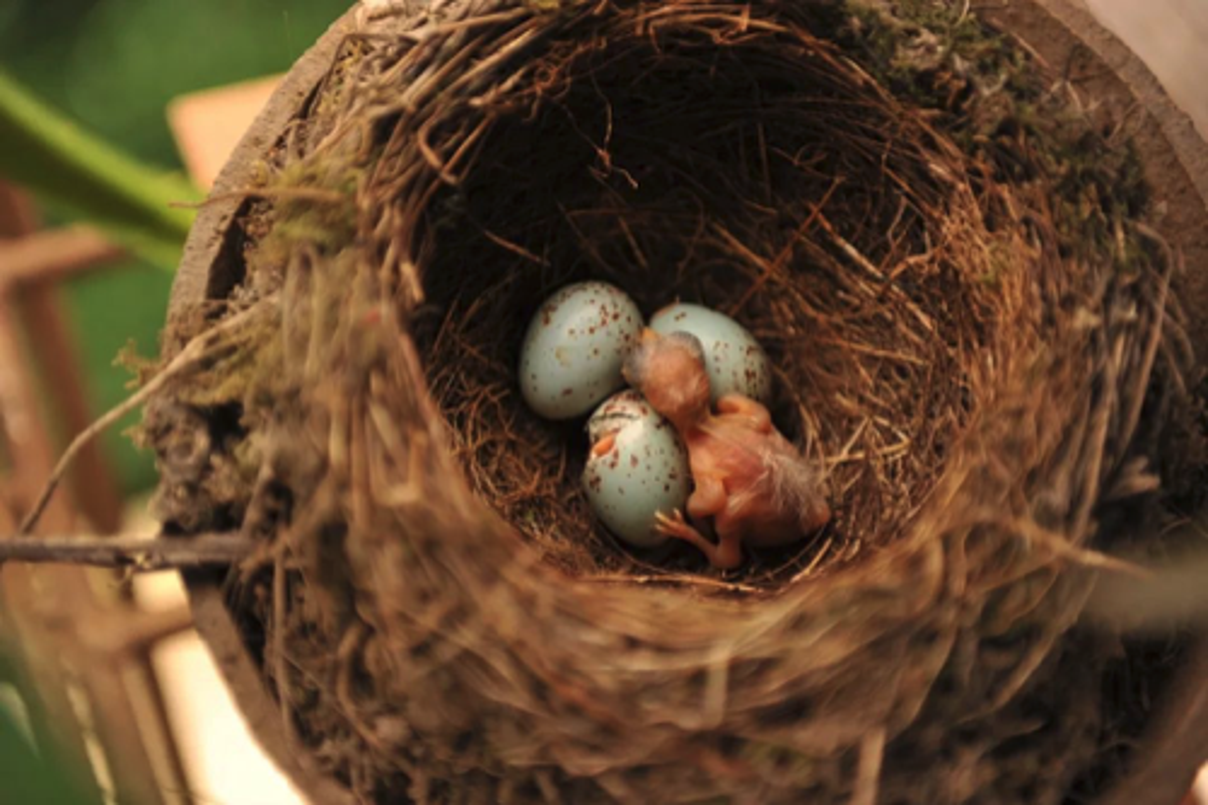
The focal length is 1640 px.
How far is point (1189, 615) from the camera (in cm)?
24.3
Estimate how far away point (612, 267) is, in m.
0.32
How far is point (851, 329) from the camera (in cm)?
30.1
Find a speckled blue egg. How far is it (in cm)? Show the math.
Pixel: (634, 470)
Edge pixels: (626, 392), (643, 547)
Size in pixels = √((643 − 626)² + (547 − 392)²) = 156 px
Actual size ≈ 2.8 cm
Distance from the camera = focal length × actual size / size in pixels = 1640 × 2.8 / 156 = 29.4 cm
